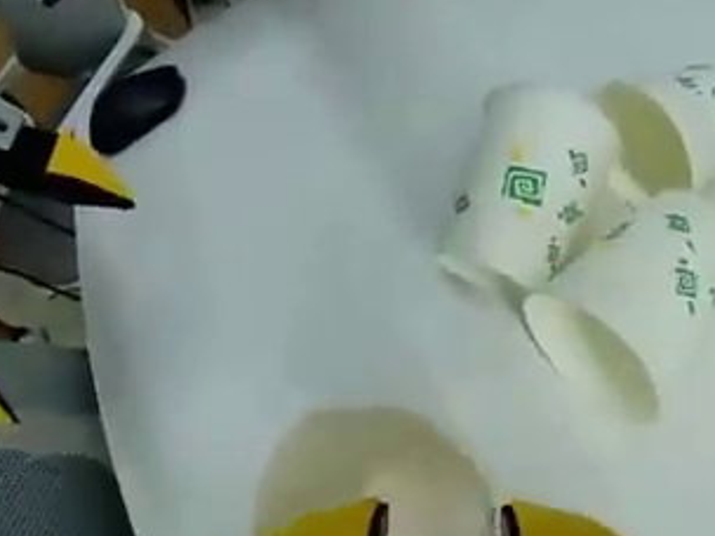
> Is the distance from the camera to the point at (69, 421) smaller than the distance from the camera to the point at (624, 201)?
Nope.
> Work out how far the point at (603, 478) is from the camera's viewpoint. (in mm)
Approximately 189 mm.
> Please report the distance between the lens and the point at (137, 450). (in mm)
Approximately 269 mm.
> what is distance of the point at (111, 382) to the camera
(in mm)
Approximately 295 mm.
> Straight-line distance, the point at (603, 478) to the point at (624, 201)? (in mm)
Approximately 145 mm.
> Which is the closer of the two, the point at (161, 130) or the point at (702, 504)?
The point at (702, 504).
